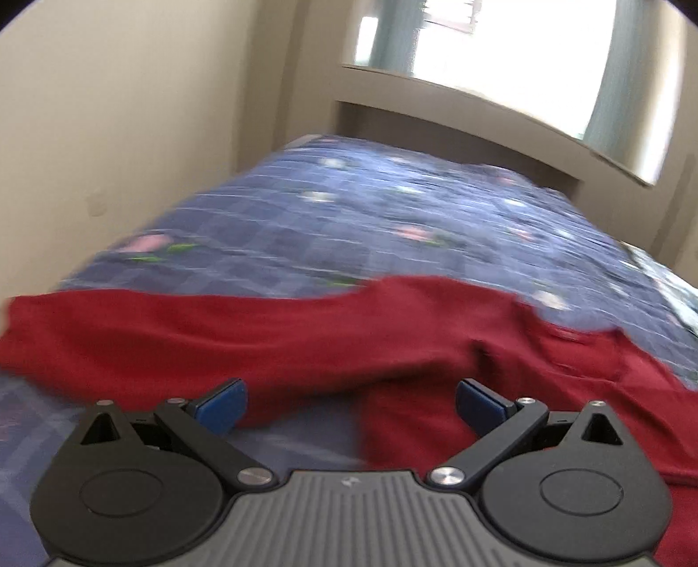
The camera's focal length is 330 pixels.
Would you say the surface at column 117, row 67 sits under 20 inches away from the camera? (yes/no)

no

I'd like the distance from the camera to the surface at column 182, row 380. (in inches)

7.6 inches

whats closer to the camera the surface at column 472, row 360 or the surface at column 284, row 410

the surface at column 284, row 410

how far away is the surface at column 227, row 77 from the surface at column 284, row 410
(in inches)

67.7 inches

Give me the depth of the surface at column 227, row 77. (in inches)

53.2 inches

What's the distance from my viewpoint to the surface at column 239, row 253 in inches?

13.5 inches

